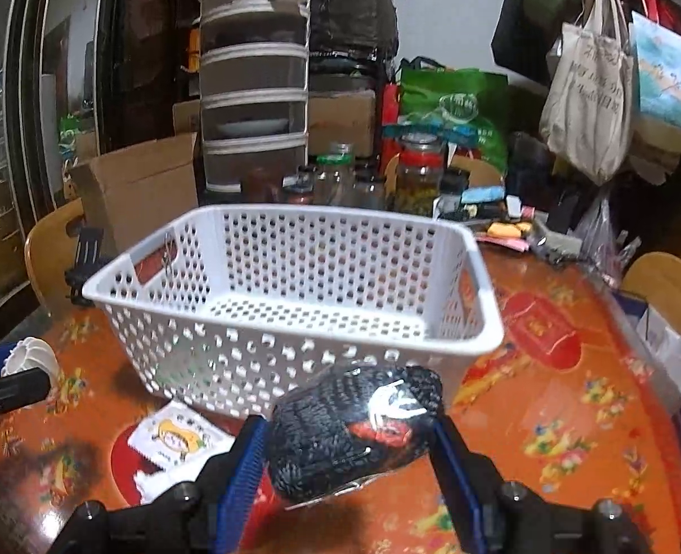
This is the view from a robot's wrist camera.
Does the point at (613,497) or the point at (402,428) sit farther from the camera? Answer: The point at (613,497).
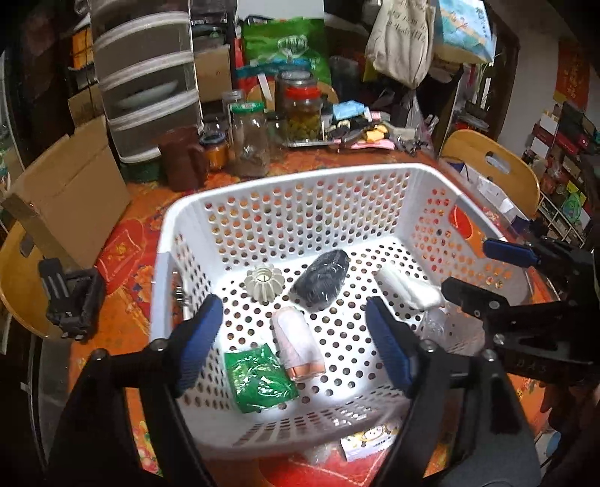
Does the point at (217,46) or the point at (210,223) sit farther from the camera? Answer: The point at (217,46).
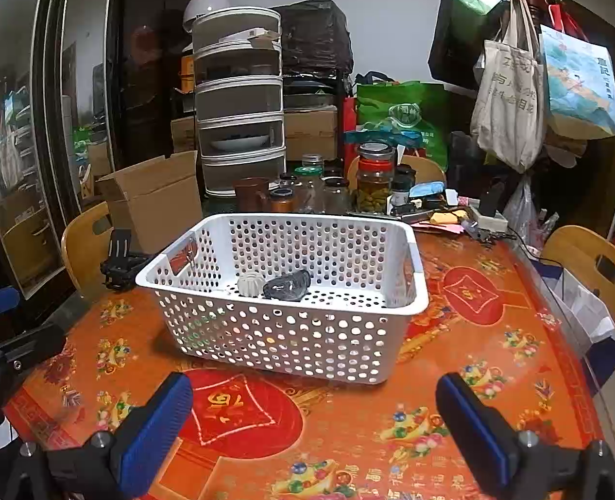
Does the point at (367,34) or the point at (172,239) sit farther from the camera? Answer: The point at (367,34).
